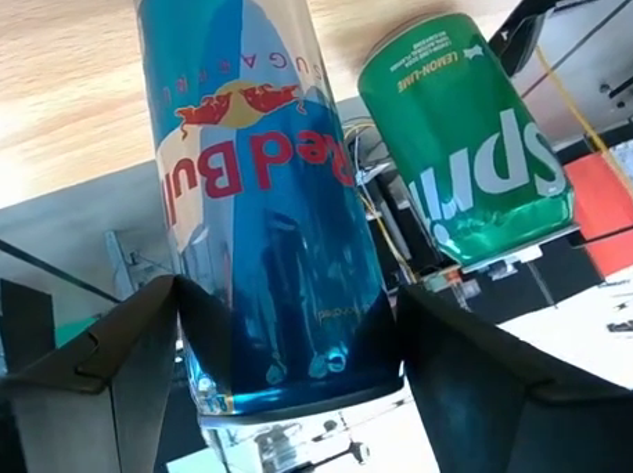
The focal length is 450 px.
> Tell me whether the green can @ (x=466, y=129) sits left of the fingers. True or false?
False.
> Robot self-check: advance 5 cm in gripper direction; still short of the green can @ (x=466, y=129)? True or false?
True.
